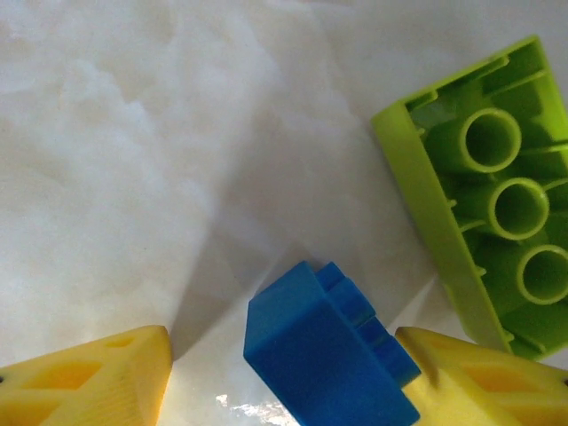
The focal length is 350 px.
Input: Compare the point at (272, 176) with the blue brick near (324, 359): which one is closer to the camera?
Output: The blue brick near (324, 359)
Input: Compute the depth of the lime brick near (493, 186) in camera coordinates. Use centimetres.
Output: Around 7.5 cm
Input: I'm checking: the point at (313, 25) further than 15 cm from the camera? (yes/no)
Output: No
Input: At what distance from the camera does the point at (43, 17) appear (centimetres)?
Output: Around 8.6 cm
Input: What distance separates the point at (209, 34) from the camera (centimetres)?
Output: Around 8.9 cm
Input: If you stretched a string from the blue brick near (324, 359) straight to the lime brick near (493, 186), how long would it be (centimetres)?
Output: Around 5.1 cm
